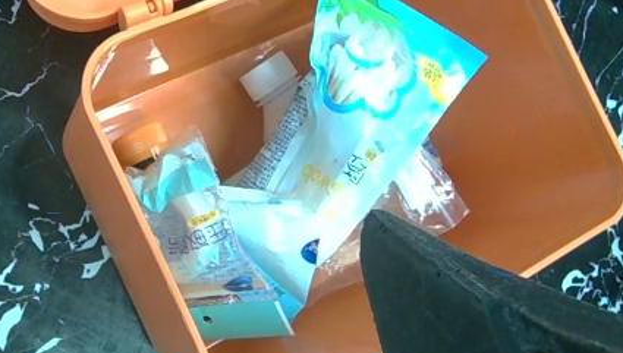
Q: Find the depth of the kit at column 538, row 157.
1: 35 cm 2: 21 cm
A: 1: 35 cm
Q: What is the depth value of the point at column 75, row 226?
1: 60 cm 2: 210 cm 3: 112 cm 4: 32 cm
A: 4: 32 cm
Q: Where along the depth axis is the point at column 19, row 59, counting from the camera?
1: 67 cm 2: 31 cm 3: 15 cm
A: 2: 31 cm
Q: Estimate the true distance between the kit at column 538, row 157 and the point at column 185, row 251.
1: 12 cm 2: 19 cm
A: 2: 19 cm
